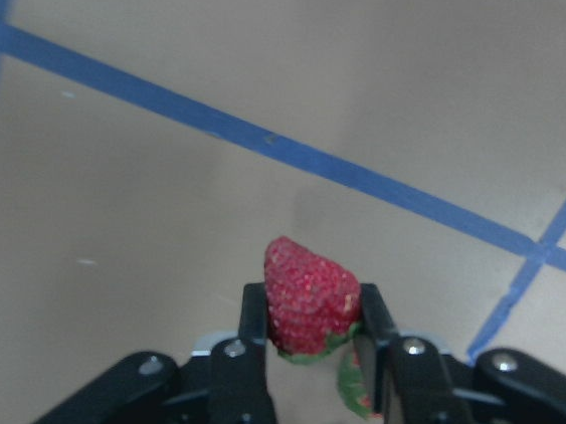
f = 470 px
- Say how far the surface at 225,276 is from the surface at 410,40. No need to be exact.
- approx. 12 cm
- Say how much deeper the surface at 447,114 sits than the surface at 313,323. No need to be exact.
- approx. 5 cm
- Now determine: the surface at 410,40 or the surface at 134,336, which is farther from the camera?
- the surface at 134,336
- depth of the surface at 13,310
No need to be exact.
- approx. 19 cm
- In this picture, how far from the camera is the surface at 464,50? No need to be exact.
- approx. 17 cm
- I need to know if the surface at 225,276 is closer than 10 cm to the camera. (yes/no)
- no
